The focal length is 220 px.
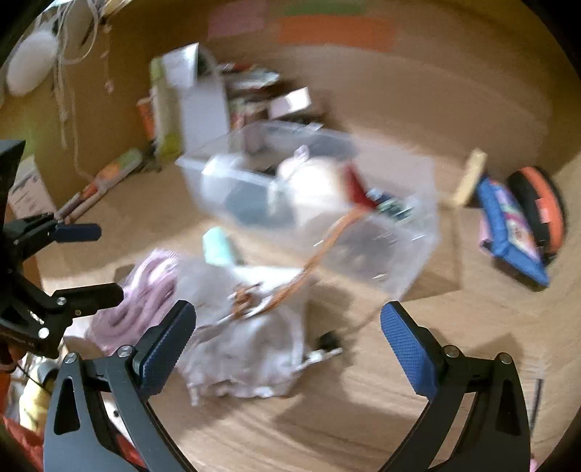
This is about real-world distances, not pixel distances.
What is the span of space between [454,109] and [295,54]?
0.292 m

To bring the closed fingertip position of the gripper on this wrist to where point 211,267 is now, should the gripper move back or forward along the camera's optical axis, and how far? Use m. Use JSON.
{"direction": "forward", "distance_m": 0.036}

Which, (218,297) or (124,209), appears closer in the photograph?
(218,297)

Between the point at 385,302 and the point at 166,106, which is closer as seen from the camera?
the point at 385,302

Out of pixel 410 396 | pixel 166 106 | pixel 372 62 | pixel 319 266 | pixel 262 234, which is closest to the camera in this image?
pixel 410 396

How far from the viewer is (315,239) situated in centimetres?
19.0

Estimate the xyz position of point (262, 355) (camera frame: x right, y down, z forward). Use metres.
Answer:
(-0.014, 0.066, 0.117)

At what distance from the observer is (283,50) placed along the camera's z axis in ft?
0.996

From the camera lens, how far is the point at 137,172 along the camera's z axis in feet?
1.175

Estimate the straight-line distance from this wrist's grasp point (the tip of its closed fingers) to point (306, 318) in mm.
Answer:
49

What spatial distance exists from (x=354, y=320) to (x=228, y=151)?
253 mm

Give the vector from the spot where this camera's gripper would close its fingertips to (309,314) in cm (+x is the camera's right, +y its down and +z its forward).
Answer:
(1.7, 2.2, 4.2)

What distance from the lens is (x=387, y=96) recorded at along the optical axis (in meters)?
0.288

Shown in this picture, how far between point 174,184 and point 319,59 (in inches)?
12.93

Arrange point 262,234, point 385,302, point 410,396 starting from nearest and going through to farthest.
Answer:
point 410,396 < point 385,302 < point 262,234

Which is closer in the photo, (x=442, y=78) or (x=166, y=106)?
(x=442, y=78)

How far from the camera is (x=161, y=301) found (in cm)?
15.0

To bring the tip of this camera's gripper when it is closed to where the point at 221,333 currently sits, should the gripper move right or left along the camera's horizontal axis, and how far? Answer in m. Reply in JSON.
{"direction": "left", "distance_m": 0.039}

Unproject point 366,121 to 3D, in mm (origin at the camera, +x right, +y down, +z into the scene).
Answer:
(139, -210, 335)

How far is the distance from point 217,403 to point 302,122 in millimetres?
385

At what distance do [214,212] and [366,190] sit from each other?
16.8cm

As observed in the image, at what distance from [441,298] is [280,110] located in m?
0.349

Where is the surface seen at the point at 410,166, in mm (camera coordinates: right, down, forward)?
(155, -93, 240)

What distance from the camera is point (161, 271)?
0.168m

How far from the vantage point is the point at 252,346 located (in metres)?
0.115

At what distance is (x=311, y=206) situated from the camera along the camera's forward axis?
0.166m

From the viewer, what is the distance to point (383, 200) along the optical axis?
0.265 metres
